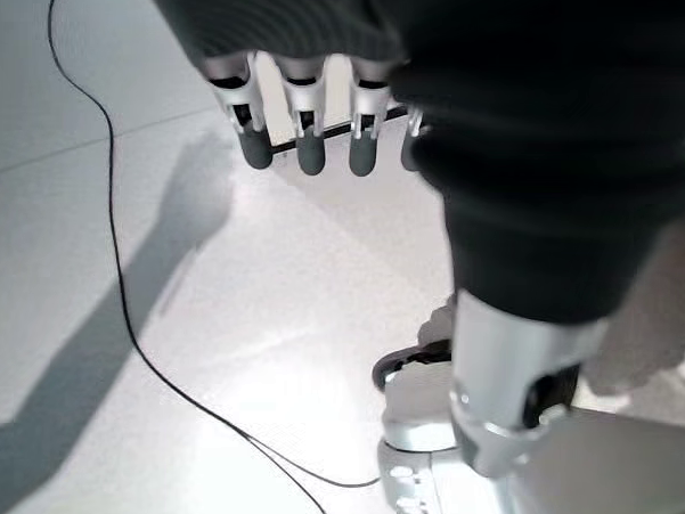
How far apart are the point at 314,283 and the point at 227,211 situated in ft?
0.754

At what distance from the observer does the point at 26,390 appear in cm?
62.6

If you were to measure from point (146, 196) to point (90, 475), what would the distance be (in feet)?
1.695

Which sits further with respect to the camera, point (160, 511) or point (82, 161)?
point (82, 161)

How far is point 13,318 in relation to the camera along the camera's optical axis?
673mm

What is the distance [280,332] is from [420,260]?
0.270m

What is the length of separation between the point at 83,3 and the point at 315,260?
910mm

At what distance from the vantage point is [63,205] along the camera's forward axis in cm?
74.1

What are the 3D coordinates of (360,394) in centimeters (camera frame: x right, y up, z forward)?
(2.9, -22.0, 54.2)

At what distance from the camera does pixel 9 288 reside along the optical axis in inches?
27.36

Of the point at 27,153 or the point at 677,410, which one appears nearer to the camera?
the point at 677,410

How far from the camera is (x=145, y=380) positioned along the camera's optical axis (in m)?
0.601

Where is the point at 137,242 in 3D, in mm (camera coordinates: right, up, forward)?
(-403, 28, 691)

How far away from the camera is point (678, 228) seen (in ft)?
1.900

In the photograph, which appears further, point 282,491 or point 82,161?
point 82,161

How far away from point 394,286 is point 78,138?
2.499 feet

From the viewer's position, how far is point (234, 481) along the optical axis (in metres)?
0.524

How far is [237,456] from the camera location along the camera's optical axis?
53.5cm

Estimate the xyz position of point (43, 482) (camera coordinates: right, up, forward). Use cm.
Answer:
(-51.4, -38.8, 56.7)

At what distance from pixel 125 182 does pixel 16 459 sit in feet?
1.799

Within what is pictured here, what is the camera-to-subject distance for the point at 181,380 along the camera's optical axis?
59.2cm
